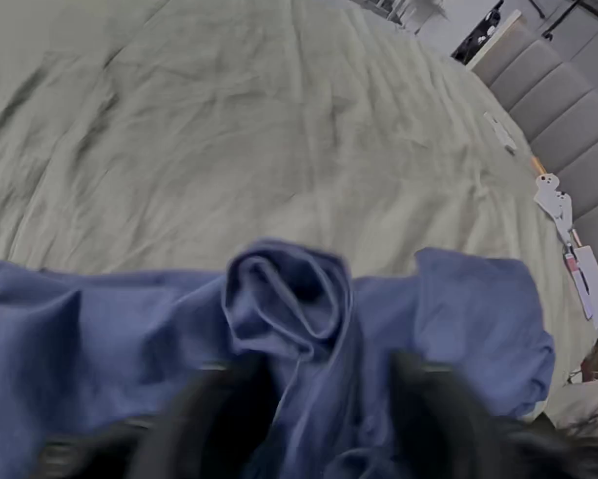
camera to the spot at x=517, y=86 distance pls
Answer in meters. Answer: 0.706 meters
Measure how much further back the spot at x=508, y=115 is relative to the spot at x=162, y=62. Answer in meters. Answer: 0.539 meters
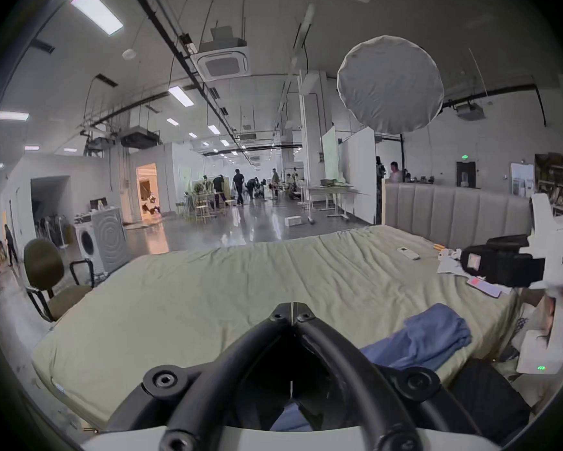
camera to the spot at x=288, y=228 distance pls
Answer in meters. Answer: 3.573 meters
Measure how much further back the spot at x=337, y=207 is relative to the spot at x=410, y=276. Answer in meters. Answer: 3.860 meters
